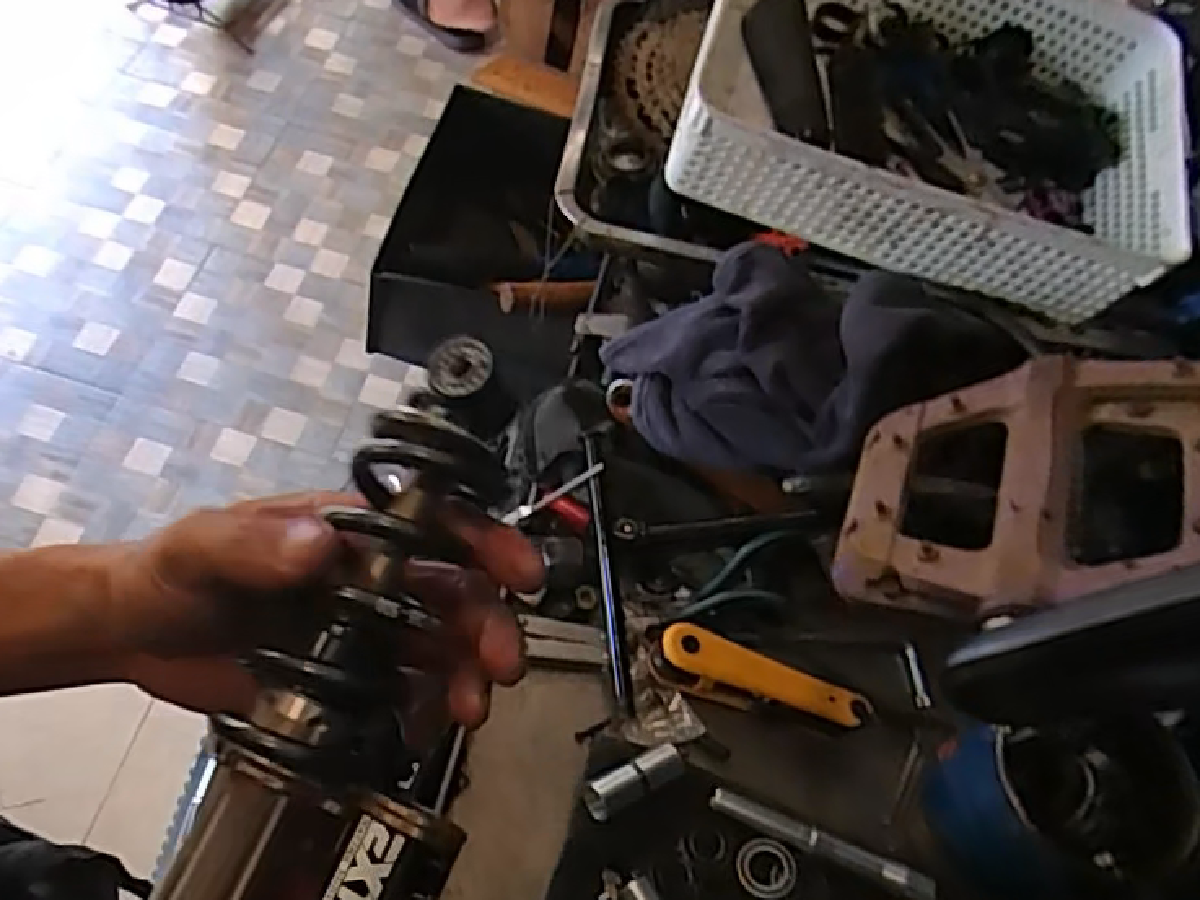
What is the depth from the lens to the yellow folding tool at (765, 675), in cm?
55.1
